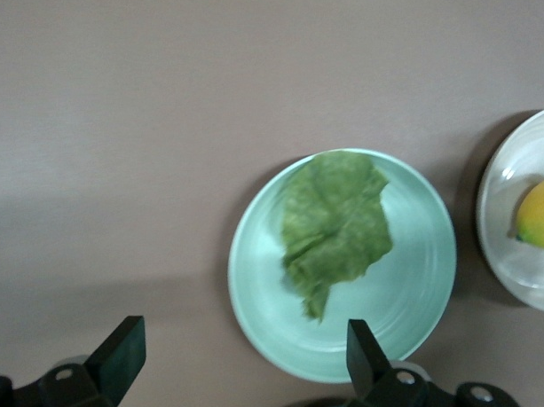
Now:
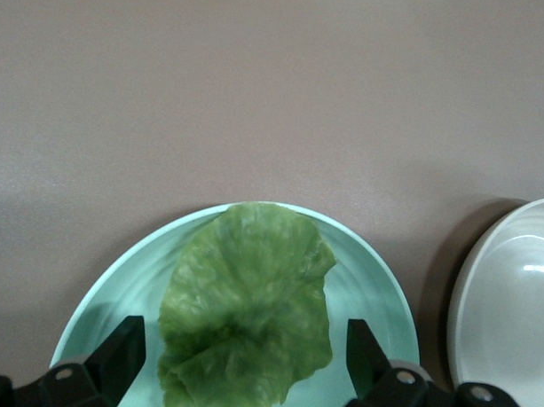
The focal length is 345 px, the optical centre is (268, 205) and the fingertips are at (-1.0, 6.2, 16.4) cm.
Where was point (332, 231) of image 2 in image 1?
[382, 162]
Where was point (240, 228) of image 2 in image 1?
[322, 169]
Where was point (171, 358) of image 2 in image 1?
[291, 255]
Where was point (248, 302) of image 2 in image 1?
[333, 215]
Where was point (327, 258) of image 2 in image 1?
[380, 180]
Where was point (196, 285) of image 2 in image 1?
[300, 209]
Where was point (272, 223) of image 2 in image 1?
[341, 163]
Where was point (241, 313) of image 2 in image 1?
[330, 223]
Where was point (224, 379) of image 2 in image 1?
[325, 264]
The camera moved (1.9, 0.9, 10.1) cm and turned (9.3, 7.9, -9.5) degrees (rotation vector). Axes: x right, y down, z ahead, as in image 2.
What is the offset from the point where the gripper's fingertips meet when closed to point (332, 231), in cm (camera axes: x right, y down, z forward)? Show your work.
In image 1: (382, 162)
Lens distortion: small
Without the rotation = (382, 162) rotated by (-9.3, -7.9, 9.5) degrees = (332, 233)
Shift in y = 233 − 231 = 2 px, too small to triangulate
Estimated depth ≈ 19.6 cm
Right of the camera = (x − centre x) × depth / focal length = (332 − 268) × 19.6 / 345 = 3.6 cm
Down from the camera = (y − centre y) × depth / focal length = (231 − 205) × 19.6 / 345 = 1.5 cm
Offset = (right, down, depth) − fingertips = (3.6, 1.5, 19.6) − (-1.0, 6.2, 16.4) = (4.6, -4.7, 3.2) cm
If I closed now, would that point be between the fingertips? no
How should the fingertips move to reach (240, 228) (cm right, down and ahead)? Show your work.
In image 1: (322, 169)
Lens distortion: small
Without the rotation = (322, 169) rotated by (-9.3, -7.9, 9.5) degrees = (275, 230)
Shift in x = 275 − 240 = 35 px
Pixels from centre = 275 − 268 = 7 px
Depth = (focal length × move right − pixels from centre × move ahead) / shift = (345 × 1.9 − 7 × 10.1) / 35 = (655.5 − 70.7) / 35 = 584.8 / 35 = 16.7 cm
Right of the camera = (x − centre x) × depth / focal length = (240 − 268) × 16.7 / 345 = -1.4 cm
Down from the camera = (y − centre y) × depth / focal length = (228 − 205) × 16.7 / 345 = 1.1 cm
Offset = (right, down, depth) − fingertips = (-1.4, 1.1, 16.7) − (-1.0, 6.2, 16.4) = (-0.4, -5.1, 0.3) cm
If I closed now, would that point be between the fingertips? no
